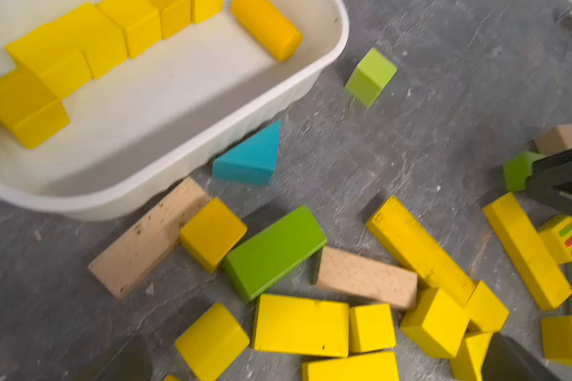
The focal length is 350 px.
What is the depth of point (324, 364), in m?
0.214
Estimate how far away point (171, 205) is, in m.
0.225
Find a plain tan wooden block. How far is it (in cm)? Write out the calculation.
Location: (128, 261)
Edges: (138, 220), (168, 253)
Size in pixels = sqrt((168 - 138)^2 + (253 - 220)^2) = 45 px
Physical size ≈ 2.7 cm
Distance from the camera = focal length * physical size / size in pixels = 350 * 2.7 / 45 = 21.0 cm
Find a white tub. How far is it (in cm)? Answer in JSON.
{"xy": [184, 98], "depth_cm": 26.9}
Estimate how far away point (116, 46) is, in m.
0.249
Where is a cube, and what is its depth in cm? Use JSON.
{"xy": [20, 101], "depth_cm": 20.4}
